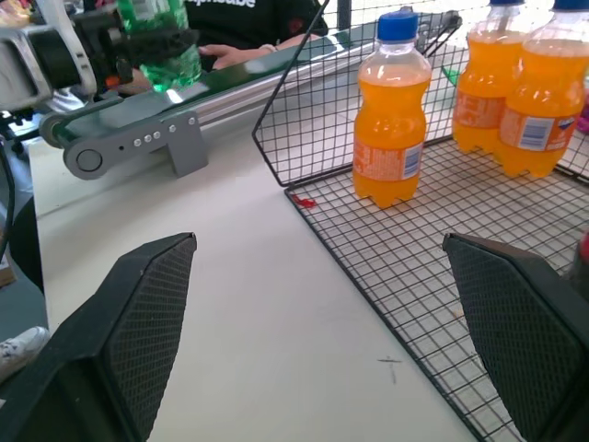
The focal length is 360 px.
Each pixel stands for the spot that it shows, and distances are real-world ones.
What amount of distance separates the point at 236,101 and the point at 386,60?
0.216 meters

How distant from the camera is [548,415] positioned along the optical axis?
0.062m

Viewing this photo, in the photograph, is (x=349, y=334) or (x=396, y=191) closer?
(x=349, y=334)

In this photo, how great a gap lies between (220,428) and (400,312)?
0.139m

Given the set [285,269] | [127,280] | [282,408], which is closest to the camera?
[127,280]

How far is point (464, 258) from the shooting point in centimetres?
9.0

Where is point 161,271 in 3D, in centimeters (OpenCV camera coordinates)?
(-2.8, 1.1, 7.7)

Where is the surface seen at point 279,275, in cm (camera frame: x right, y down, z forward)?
(-1.0, 4.6, 29.2)

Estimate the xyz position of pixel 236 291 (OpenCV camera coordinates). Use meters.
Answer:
(-0.043, 0.057, 0.282)

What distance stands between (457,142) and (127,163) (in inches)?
15.94

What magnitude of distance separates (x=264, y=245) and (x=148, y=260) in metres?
0.247

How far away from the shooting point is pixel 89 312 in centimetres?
6.2

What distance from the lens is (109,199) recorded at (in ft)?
1.324

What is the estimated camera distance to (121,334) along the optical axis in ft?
0.198

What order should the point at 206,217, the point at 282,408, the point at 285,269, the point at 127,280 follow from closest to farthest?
1. the point at 127,280
2. the point at 282,408
3. the point at 285,269
4. the point at 206,217

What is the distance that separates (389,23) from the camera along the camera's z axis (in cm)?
26.5

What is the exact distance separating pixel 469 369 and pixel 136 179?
388 millimetres

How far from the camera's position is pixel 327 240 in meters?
0.319

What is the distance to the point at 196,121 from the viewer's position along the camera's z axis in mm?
410

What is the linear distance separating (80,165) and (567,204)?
45.7 cm

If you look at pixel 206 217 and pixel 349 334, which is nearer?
pixel 349 334

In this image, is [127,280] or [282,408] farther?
[282,408]

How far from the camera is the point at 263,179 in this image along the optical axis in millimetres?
406
